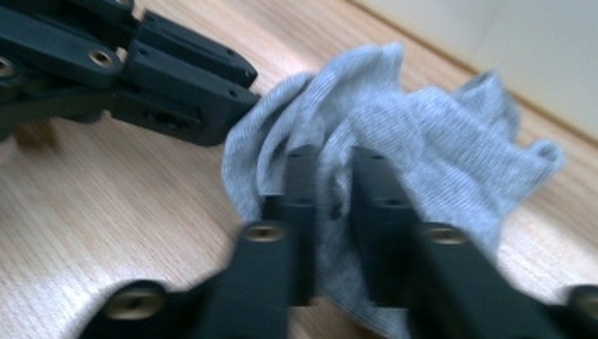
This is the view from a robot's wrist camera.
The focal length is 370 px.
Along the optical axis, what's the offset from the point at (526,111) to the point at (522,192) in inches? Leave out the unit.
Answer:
-1.4
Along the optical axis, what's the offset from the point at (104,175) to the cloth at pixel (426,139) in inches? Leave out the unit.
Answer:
-1.2
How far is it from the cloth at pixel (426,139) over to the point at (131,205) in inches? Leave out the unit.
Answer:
3.9
